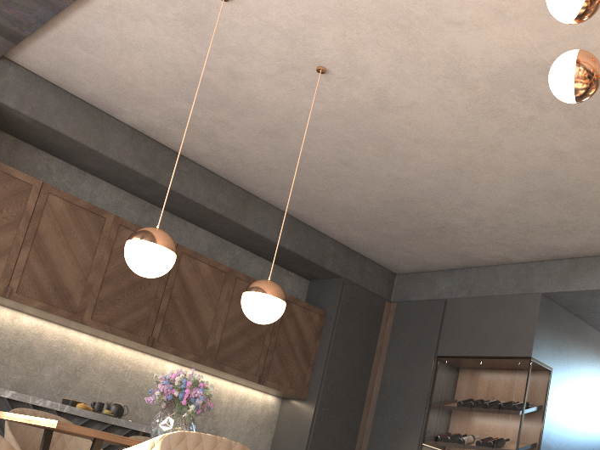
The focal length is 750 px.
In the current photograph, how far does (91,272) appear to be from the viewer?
5614mm

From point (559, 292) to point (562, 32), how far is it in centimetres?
298

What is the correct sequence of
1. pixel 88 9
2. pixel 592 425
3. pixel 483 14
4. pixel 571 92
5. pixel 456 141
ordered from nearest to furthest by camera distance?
pixel 571 92, pixel 483 14, pixel 88 9, pixel 456 141, pixel 592 425

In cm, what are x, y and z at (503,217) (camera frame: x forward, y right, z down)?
(574, 156, -6)

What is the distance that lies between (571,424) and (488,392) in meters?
0.87

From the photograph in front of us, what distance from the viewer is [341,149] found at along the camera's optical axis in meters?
5.34

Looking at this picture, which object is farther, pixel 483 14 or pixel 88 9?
pixel 88 9

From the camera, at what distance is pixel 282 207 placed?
6.64 metres

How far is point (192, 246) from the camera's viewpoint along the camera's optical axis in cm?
663

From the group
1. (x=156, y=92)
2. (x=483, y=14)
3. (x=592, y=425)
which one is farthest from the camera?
(x=592, y=425)

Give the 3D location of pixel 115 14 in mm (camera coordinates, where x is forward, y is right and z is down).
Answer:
(4504, -1033, -1167)

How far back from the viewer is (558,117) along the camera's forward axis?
4.32 meters

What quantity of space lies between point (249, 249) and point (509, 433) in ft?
9.29

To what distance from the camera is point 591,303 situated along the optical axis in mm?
6163

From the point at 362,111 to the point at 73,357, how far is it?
9.55ft

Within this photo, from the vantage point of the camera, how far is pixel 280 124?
17.1 feet

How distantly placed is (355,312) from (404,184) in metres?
1.89

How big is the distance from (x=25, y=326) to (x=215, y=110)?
2.12m

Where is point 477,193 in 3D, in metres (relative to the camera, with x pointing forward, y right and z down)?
(5.46, 1.29, -0.23)

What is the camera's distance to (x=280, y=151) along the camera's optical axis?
5.61 m

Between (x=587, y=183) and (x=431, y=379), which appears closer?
(x=587, y=183)

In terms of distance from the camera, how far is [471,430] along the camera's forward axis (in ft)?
20.2

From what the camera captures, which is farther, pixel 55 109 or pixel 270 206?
pixel 270 206
